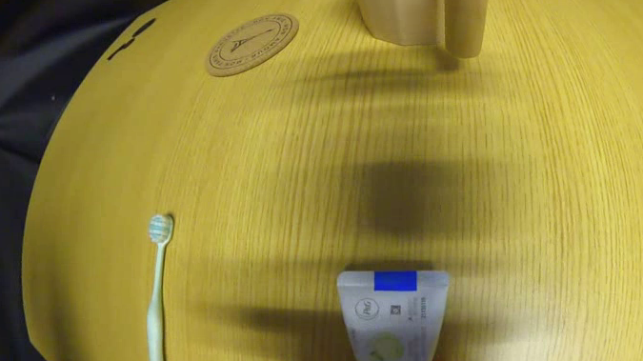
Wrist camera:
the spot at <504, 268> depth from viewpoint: 116 millimeters
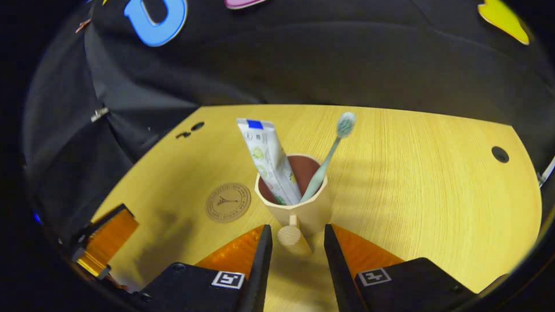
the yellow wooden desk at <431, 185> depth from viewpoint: 200 millimeters
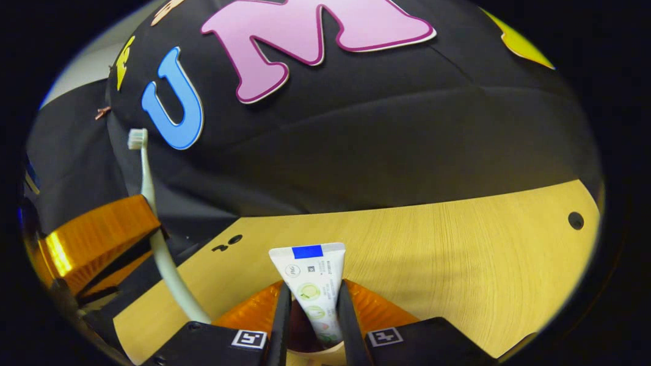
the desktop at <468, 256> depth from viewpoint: 200 millimeters
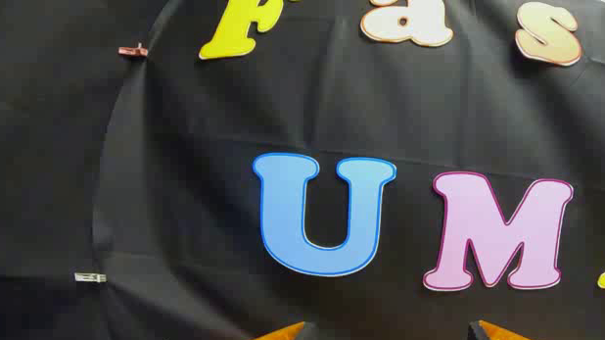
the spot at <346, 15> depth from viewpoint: 759 millimeters
